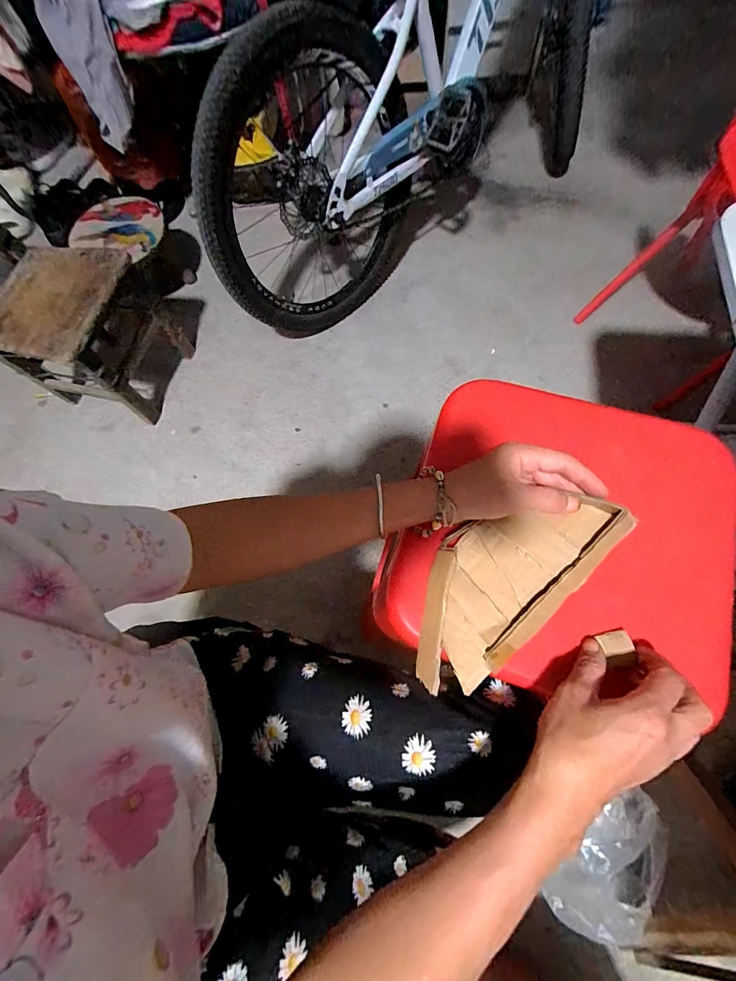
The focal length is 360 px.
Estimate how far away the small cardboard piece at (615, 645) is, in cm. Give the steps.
Edges: (599, 647), (632, 640)
Physical size ~ 2.8 cm
Apparent size = sqrt((632 - 599)**2 + (647 - 640)**2) = 34 px
Depth = focal length * physical size / apparent size = 360 * 2.8 / 34 = 29.6 cm
